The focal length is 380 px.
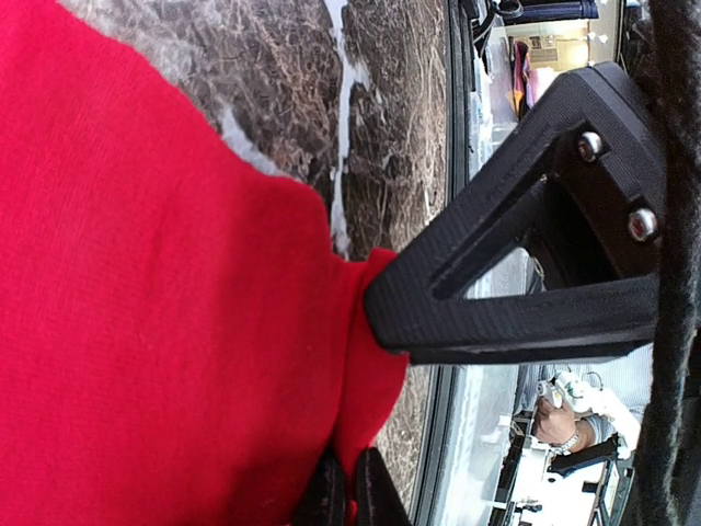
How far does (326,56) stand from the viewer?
0.094 m

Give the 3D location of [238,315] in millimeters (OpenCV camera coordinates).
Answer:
(-17, 8, 61)

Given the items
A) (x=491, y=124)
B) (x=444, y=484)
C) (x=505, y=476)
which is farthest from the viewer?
(x=505, y=476)

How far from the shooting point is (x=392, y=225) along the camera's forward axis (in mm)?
132

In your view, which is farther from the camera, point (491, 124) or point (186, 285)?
point (491, 124)

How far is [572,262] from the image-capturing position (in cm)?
9.7

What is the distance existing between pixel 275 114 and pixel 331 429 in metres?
0.073

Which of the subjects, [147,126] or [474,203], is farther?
[474,203]

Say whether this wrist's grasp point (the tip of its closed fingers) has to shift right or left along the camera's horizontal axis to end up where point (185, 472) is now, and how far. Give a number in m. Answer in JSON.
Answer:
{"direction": "left", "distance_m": 0.027}

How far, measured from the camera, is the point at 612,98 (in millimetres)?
67

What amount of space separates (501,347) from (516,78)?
667 millimetres

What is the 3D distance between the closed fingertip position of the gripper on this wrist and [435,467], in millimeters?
135

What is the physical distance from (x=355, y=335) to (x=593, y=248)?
2.92 inches

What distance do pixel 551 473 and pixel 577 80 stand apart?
3.482 feet

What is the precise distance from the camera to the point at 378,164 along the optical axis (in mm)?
121

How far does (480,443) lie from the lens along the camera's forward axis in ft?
0.992

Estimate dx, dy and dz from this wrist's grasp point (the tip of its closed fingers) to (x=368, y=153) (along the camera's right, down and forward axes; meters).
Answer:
(0.006, -0.087, 0.025)

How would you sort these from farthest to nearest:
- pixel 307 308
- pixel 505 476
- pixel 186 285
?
1. pixel 505 476
2. pixel 307 308
3. pixel 186 285

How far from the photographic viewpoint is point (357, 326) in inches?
3.50

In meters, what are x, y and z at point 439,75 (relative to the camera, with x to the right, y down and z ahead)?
(0.055, -0.105, 0.186)

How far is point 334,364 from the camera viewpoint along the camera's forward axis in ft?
0.274

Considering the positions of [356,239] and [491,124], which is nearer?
[356,239]

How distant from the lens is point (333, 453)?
3.24 inches

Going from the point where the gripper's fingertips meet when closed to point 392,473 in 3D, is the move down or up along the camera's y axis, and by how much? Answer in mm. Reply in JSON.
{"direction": "down", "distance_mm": 36}

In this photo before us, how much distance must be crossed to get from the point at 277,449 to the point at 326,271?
0.130ft

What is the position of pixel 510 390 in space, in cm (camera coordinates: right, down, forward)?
(26.2, 19.5, 52.1)

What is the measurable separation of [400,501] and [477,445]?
27.6 centimetres
